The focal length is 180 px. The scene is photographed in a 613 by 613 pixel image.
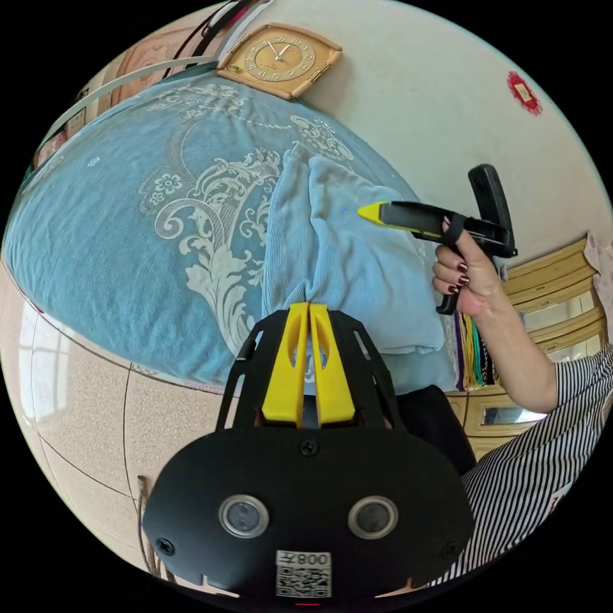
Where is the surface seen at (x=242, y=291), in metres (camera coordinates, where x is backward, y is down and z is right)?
(-0.196, -0.022, -0.075)

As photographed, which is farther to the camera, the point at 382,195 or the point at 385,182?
the point at 385,182

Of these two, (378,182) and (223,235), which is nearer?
(223,235)

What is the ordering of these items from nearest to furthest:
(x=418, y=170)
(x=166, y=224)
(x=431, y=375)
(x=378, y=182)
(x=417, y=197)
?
(x=166, y=224)
(x=431, y=375)
(x=378, y=182)
(x=418, y=170)
(x=417, y=197)

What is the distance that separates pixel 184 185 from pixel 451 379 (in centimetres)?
92.6

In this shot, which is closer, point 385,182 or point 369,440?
point 369,440

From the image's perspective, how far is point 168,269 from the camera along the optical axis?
154 mm

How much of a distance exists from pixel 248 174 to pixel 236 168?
2.3 cm

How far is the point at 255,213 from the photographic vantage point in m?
0.233

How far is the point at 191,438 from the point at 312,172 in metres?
0.972

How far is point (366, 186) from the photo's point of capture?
0.394m

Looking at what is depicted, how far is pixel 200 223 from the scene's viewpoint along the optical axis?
7.25 inches

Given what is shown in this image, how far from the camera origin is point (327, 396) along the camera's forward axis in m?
0.068

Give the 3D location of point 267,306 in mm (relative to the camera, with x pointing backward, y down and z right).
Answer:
(-203, -4, -47)

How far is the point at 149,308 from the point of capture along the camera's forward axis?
13.7cm

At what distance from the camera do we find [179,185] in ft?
0.566

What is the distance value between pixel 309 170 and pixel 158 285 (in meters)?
0.331

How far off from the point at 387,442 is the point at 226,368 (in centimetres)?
17.6

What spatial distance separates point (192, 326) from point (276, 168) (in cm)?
31.7

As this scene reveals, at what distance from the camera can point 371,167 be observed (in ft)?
1.826

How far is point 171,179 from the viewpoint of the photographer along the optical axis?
0.165 meters

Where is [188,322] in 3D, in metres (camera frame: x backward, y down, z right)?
(-0.156, 0.012, -0.120)

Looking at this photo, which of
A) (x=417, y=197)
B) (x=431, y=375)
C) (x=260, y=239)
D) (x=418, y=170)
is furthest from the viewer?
(x=417, y=197)
